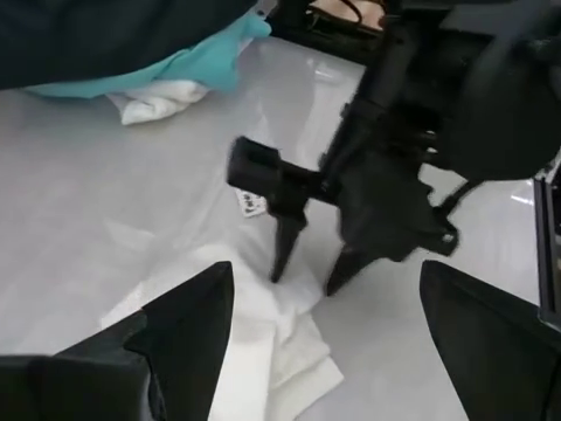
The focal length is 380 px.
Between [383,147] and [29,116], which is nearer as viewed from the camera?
[383,147]

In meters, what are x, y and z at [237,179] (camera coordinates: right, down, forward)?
(-0.028, -0.020, 0.252)

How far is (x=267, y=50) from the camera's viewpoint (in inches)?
21.47

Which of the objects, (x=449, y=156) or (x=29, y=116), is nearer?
(x=449, y=156)

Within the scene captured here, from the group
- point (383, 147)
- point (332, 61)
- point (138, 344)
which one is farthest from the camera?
point (332, 61)

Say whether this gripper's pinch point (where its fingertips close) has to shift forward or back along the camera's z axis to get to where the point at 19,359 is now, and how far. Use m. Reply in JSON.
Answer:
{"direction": "back", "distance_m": 0.072}

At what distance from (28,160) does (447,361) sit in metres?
0.431

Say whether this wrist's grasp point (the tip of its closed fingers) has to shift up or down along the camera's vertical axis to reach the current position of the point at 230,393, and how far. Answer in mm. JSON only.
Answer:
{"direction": "down", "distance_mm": 116}

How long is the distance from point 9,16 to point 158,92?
0.135 meters

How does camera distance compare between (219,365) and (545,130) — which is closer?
(219,365)

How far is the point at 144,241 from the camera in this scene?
35.1 cm

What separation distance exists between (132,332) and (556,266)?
1.425 ft

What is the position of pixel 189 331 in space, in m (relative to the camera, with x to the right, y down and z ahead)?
(-0.018, 0.024, 0.074)

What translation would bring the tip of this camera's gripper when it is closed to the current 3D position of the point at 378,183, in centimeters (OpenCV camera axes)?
(4.6, -3.7, 12.1)

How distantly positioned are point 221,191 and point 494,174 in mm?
266

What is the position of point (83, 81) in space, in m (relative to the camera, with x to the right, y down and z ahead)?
(-0.200, -0.131, 0.390)

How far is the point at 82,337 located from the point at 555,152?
0.339 m

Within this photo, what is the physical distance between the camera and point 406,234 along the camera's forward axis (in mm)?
219

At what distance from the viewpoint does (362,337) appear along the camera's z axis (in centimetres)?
31.7

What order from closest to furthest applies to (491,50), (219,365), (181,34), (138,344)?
(138,344) → (219,365) → (491,50) → (181,34)

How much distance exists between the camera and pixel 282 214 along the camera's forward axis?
270 millimetres

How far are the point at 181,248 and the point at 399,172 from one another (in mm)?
209

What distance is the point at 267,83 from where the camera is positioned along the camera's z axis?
500 mm

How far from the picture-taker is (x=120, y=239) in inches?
13.78

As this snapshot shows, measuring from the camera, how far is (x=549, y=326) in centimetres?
6.4

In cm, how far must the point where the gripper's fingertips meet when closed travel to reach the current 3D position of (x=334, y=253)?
25.8

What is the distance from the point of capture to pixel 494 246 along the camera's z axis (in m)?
0.384
